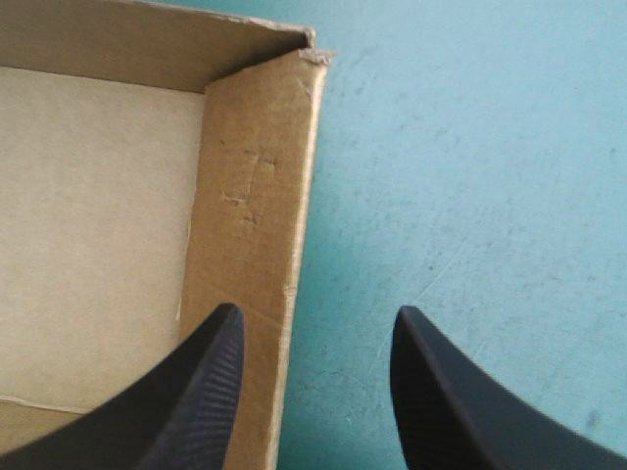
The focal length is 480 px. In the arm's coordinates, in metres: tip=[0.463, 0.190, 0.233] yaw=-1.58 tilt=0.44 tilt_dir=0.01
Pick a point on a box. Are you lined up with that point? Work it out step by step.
Box: pixel (158, 124)
Spot straight below the gripper: (316, 292)
Gap right in the image ≈ -0.086 m
Gap up in the image ≈ 0.087 m
Image right, in the arm's axes = (cos(yaw), sin(yaw)) = (cos(-1.58), sin(-1.58)) = (-0.009, -1.000)
Image up, in the arm's axes = (-sin(yaw), cos(yaw)) = (1.000, -0.009)
Move = gap right × image right + gap up × image up = -0.086 × (-0.009, -1.000) + 0.087 × (1.000, -0.009) = (0.088, 0.085) m
New position = tip + move = (0.463, 0.190) + (0.088, 0.085) = (0.551, 0.275) m
Length of the move = √(0.088² + 0.085²) = 0.122 m
Lined up (within 0.02 m)? 0.122 ≥ 0.02, so no
